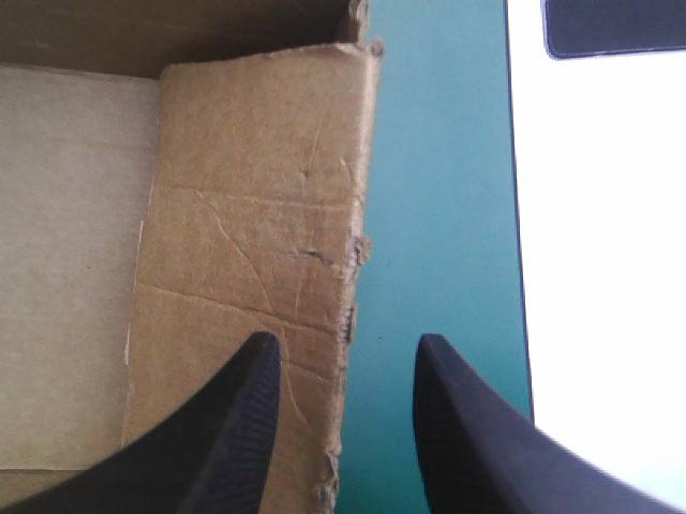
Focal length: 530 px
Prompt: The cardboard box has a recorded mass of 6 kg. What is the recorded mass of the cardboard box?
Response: The recorded mass of the cardboard box is 6 kg.

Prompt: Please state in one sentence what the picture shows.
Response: The picture shows a worn brown cardboard box on the left, beside a teal surface and a bright white area, with two dark gripper fingers in the foreground.

Prompt: I need to know if the spot at pixel (256, 134) is closer than 10 inches to the camera. Write 1 for yes and 0 for no.
Response: 1

Prompt: Compute the depth of the point at pixel (440, 161) in camera coordinates. (Unit: inches) Digits only.
Response: 9.8

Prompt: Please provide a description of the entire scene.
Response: An open cardboard box with creased and frayed edges occupies the left side of the view, and a teal surface lies to its right. Further right is a bright white area with part of a dark, round-cornered object at the top. Two dark, blurred gripper fingers extend upward from the bottom edge.

